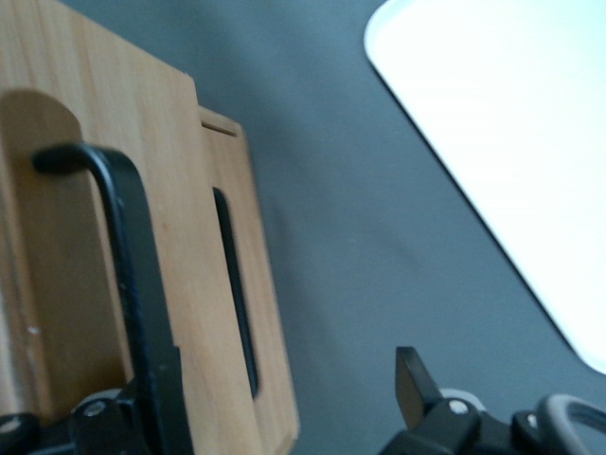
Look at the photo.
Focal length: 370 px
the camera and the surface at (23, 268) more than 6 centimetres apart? Yes.
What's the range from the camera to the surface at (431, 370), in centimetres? 35.5
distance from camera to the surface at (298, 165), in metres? 0.380
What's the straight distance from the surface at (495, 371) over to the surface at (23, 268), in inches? 14.4
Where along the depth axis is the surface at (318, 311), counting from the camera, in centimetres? 38.7
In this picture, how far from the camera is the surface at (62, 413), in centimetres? 12.3
